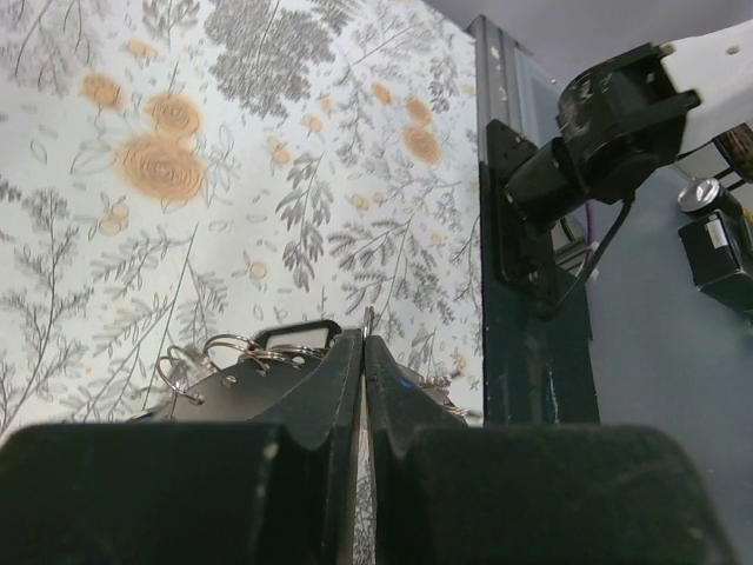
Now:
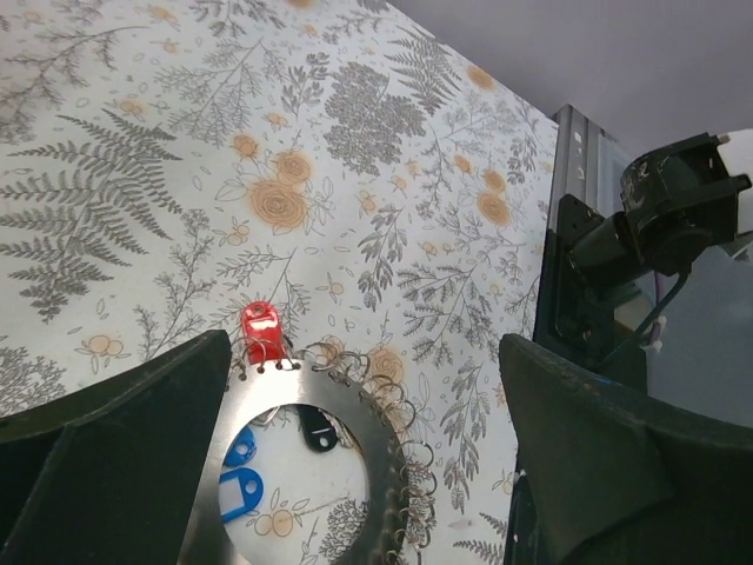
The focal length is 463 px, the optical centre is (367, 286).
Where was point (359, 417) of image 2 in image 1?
hidden
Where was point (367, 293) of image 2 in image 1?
[296, 270]
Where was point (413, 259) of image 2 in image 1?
[343, 218]
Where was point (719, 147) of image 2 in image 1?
[664, 60]
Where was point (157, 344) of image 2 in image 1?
[18, 397]
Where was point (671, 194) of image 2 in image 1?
[619, 117]
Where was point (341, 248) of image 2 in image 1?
[256, 217]
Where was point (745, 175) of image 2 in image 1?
[693, 91]
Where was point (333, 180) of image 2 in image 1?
[231, 129]
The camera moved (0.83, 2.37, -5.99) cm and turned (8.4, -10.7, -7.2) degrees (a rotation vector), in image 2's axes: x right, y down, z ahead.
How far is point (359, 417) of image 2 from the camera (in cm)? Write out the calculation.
Same point in image 1: hidden, so can't triangulate
Depth by eye ≈ 28.3 cm
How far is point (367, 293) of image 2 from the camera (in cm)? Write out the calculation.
Same point in image 1: (296, 270)
Lens distortion: small
With the camera's turn undone = (296, 270) rotated by (-8.4, 10.7, 7.2) degrees = (381, 335)
Disparity in y = 335 − 293 = 42 px
Pixels from centre = 335 − 286 = 49 px
Depth = (focal length × move down − pixels from centre × move ahead) / disparity = (463 × 2.37 − 49 × (-5.99)) / 42 = (1097.31 − (-293.51)) / 42 = 1390.82 / 42 = 33.1 cm
